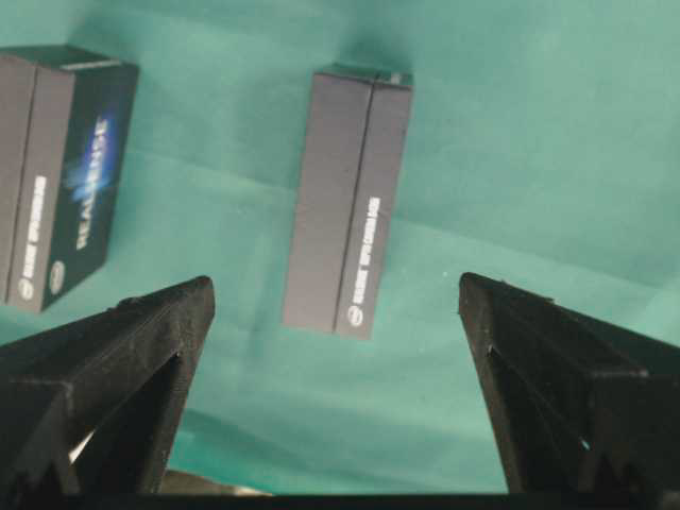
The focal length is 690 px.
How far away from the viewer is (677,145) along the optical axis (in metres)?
0.426

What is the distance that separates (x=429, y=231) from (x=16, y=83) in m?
0.259

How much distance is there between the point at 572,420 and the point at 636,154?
1.227ft

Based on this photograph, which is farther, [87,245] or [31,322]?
[31,322]

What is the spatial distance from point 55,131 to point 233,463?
0.927ft

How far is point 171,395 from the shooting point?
13.6cm

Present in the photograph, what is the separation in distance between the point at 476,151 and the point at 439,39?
0.238 ft

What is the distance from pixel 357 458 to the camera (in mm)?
518

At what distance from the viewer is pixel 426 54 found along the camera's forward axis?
422mm

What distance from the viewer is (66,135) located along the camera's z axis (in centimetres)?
37.1

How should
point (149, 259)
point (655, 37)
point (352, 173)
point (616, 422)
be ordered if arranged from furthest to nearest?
point (149, 259), point (655, 37), point (352, 173), point (616, 422)

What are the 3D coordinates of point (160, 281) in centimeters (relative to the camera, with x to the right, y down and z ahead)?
(-12.3, 1.2, 48.5)

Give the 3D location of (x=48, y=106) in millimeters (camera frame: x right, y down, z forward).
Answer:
(-153, -84, 366)

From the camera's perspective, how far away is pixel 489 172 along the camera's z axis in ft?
1.450

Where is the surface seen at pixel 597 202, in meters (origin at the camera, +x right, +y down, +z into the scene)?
(0.167, -0.040, 0.442)

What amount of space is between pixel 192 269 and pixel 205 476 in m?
0.162

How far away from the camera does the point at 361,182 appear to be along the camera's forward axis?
1.193 ft

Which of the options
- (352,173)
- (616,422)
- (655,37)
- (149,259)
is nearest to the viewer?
(616,422)

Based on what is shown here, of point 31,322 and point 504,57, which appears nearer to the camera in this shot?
point 504,57

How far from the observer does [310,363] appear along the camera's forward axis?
496 mm

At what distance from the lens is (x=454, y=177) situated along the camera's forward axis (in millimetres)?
445

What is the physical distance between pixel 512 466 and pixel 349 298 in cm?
25.8

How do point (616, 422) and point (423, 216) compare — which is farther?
point (423, 216)
